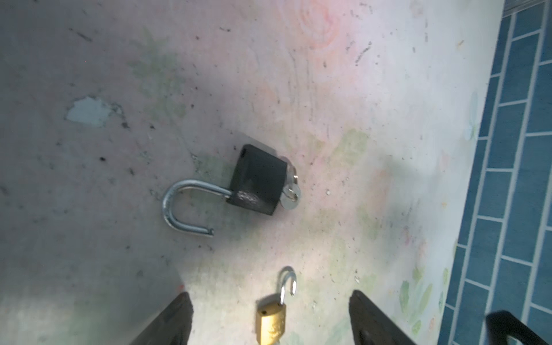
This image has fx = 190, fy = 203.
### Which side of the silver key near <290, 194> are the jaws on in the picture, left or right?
left

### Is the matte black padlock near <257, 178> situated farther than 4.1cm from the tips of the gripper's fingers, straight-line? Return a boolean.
true

